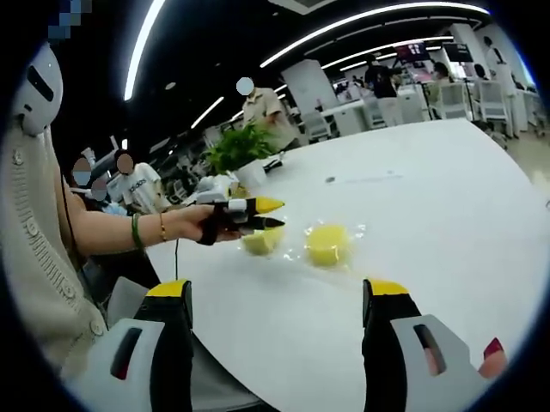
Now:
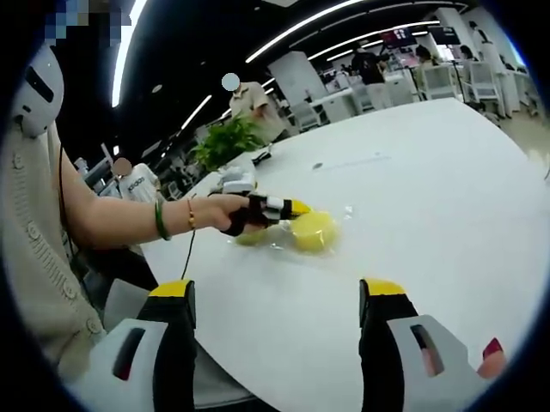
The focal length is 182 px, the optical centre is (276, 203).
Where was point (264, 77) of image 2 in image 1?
[277, 83]
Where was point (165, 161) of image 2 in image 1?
[172, 159]
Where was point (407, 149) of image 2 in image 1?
[419, 169]
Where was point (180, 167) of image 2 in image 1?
[187, 166]
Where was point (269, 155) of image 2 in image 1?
[280, 164]
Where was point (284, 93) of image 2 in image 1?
[296, 100]
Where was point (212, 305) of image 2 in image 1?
[220, 311]
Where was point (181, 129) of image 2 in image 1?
[191, 128]
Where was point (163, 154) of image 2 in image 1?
[171, 152]
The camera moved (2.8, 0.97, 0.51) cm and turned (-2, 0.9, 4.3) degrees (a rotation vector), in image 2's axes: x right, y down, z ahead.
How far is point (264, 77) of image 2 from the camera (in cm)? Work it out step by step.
In image 1: (277, 83)
Lens distortion: too large to triangulate
Depth ≈ 490.6 cm
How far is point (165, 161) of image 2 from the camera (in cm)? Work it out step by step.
In image 1: (172, 159)
Lens distortion: too large to triangulate
Depth ≈ 496.6 cm
